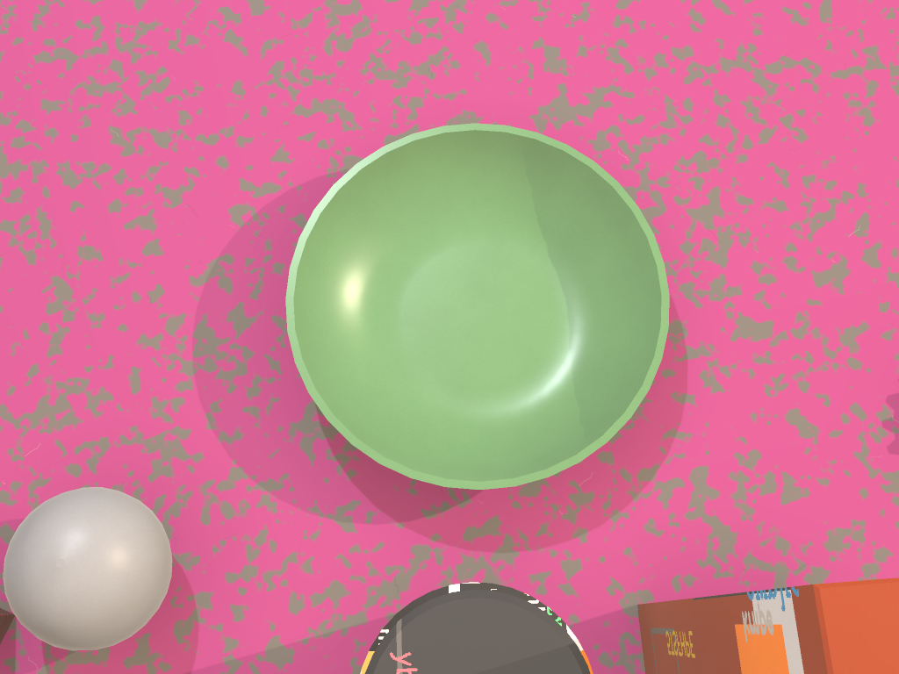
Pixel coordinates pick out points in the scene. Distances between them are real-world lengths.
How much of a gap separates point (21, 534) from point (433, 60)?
0.255 m

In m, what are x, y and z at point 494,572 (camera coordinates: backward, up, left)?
(-0.396, -0.090, -0.017)

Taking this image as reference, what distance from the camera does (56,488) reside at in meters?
0.406

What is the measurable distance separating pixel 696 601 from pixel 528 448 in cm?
11.2

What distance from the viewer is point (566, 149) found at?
41.0cm

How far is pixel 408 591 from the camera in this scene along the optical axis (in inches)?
15.51

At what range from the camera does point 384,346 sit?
0.416 metres

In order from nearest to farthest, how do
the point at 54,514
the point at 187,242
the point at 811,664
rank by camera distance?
the point at 811,664, the point at 54,514, the point at 187,242

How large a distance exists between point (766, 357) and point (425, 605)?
22.0cm

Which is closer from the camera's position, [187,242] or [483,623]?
[483,623]

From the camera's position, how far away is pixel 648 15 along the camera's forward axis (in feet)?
1.507

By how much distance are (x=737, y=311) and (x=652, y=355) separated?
2.22 inches

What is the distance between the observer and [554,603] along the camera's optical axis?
0.392m

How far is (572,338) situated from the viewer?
0.416 m

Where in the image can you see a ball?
[88,569]

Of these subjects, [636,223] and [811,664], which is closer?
[811,664]

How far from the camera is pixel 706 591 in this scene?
0.393m

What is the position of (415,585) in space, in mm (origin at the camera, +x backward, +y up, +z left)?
(-395, -94, 13)
